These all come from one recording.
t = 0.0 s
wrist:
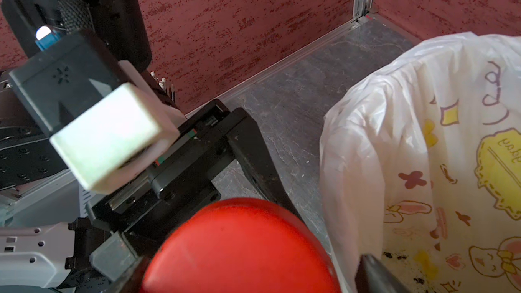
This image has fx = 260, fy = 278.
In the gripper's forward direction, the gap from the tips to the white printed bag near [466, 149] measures 0.14 m.
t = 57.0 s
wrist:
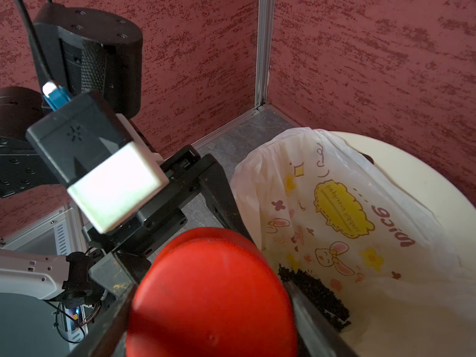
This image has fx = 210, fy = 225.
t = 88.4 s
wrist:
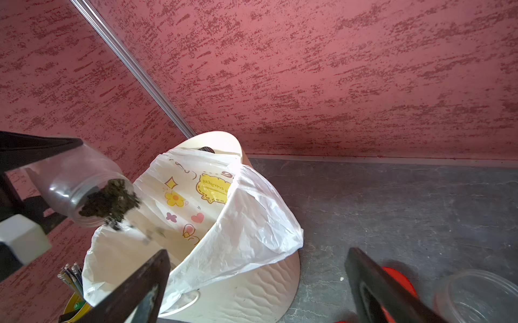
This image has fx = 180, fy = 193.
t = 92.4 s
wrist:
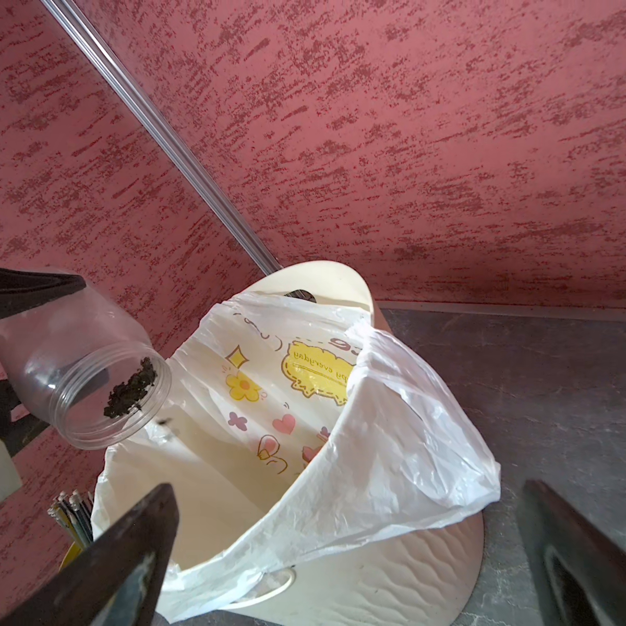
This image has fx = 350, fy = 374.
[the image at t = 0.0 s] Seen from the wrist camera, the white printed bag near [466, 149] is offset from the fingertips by 0.19 m right.
